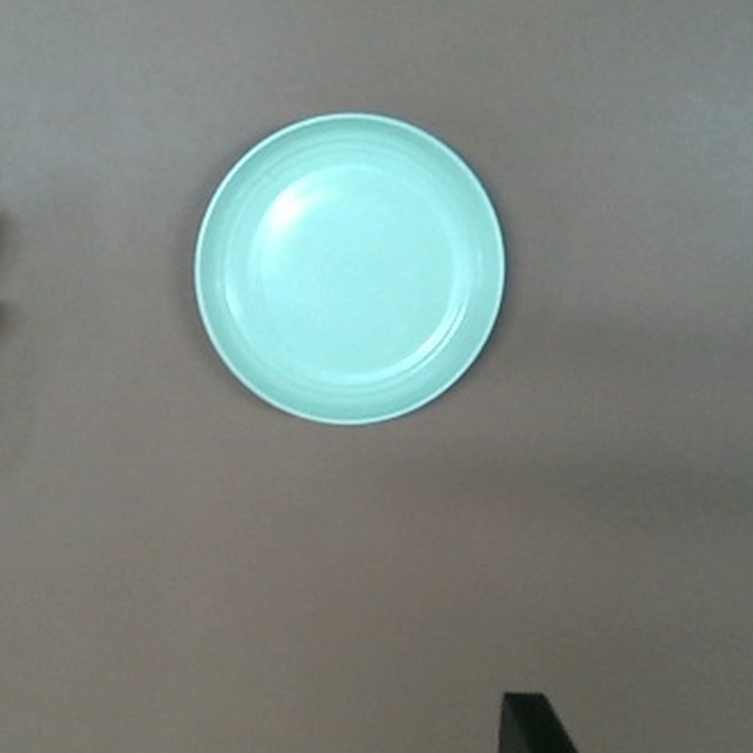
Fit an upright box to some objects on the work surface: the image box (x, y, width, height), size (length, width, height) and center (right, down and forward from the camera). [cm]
- turquoise plate: [196, 114, 308, 310], [19.4, 19.3, 2.0], [-1.8, -6.9, 58.8] cm

